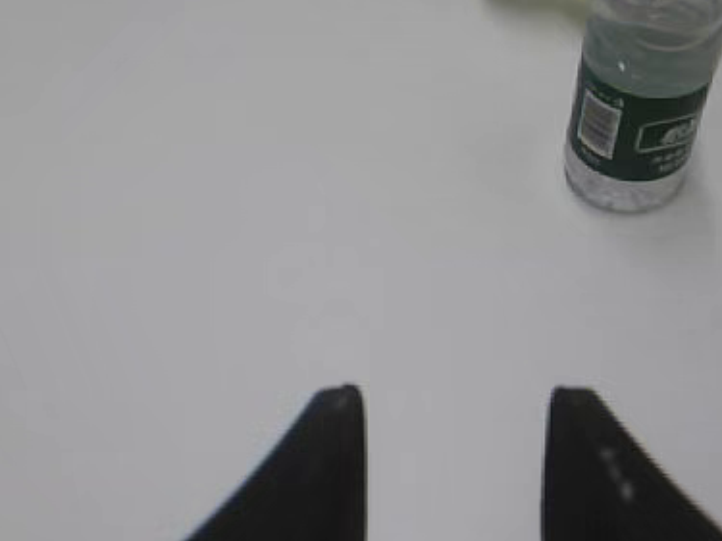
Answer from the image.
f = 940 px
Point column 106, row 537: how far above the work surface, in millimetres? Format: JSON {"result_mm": 0}
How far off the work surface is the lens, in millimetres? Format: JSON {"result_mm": 345}
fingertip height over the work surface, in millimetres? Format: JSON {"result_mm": 232}
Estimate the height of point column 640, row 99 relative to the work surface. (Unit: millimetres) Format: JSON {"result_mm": 73}
